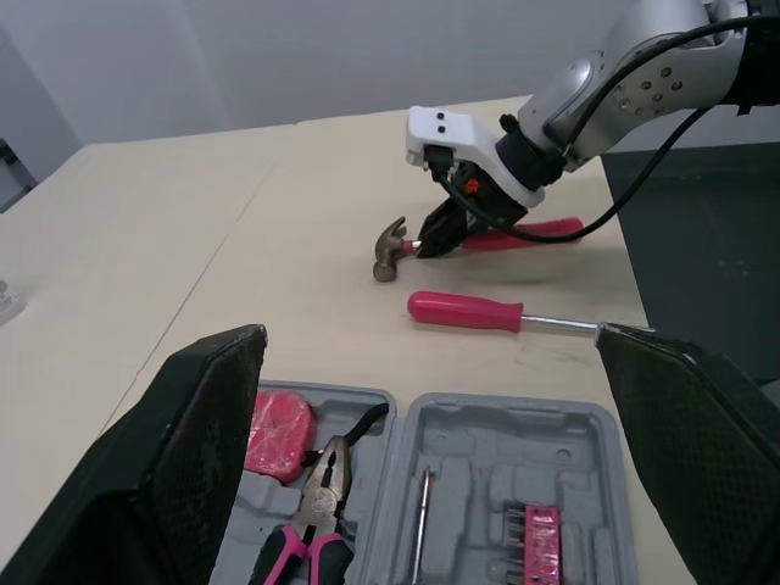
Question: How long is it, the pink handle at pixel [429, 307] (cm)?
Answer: about 8.3 cm

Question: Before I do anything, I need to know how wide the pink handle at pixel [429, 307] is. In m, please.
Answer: about 0.021 m

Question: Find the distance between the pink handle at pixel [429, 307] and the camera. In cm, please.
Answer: about 35.6 cm

